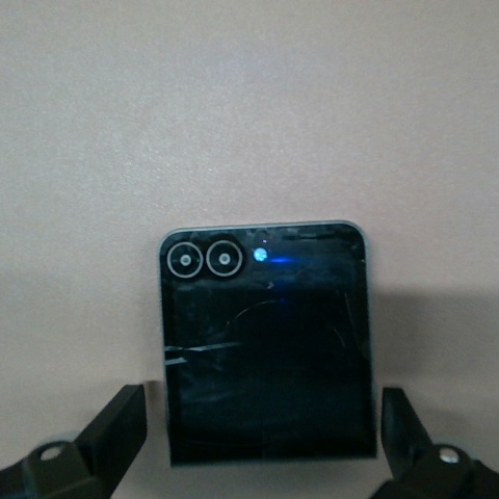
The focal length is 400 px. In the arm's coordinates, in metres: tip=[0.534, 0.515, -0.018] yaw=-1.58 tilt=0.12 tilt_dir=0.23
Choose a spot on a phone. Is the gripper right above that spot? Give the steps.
Phone: at (266, 311)
Spot straight below the gripper: (267, 397)
Error right in the image ≈ 0.003 m
Error up in the image ≈ 0.039 m
Image right, in the arm's axes = (cos(yaw), sin(yaw)) = (cos(-1.58), sin(-1.58)) = (-0.009, -1.000)
Image up, in the arm's axes = (-sin(yaw), cos(yaw)) = (1.000, -0.009)
Move = error right × image right + error up × image up = 0.003 × (-0.009, -1.000) + 0.039 × (1.000, -0.009) = (0.039, -0.003) m
New position = tip + move = (0.534, 0.515) + (0.039, -0.003) = (0.573, 0.512) m
Length of the move = √(0.039² + (-0.003)²) = 0.039 m
Lined up (within 0.02 m)? 0.039 ≥ 0.02, so no
